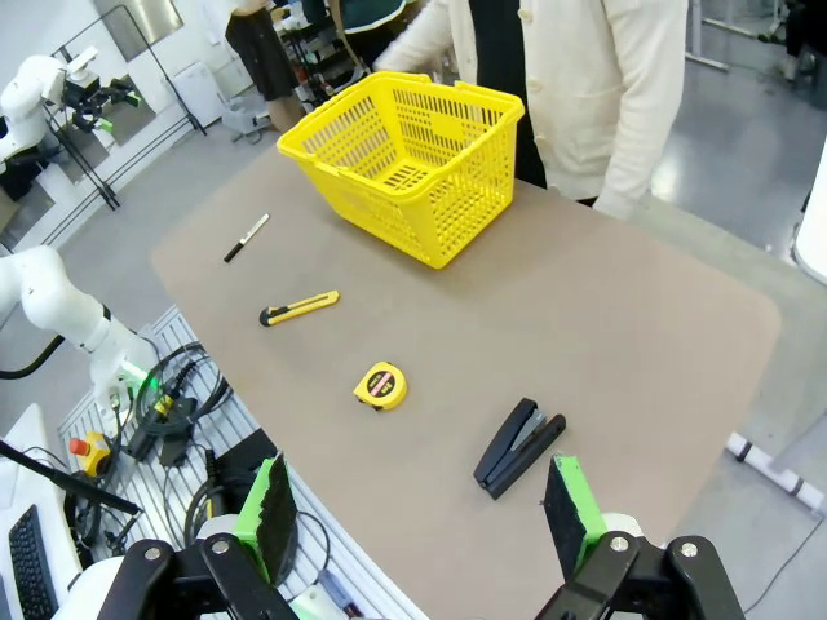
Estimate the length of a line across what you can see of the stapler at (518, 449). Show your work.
Physical size ~ 5.1 cm
Endpoints: (497, 433), (533, 461)
Apparent size = sqrt((533 - 497)**2 + (461 - 433)**2) = 46 px
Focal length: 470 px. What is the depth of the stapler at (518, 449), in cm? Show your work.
Distance from the camera = focal length * physical size / apparent size = 470 * 5.1 / 46 = 52.1 cm
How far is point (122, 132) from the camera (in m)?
3.573
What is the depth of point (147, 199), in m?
3.416
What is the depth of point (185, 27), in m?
3.335
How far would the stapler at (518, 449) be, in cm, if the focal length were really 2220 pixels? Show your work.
Distance from the camera = focal length * physical size / apparent size = 2220 * 5.1 / 46 = 246.1 cm
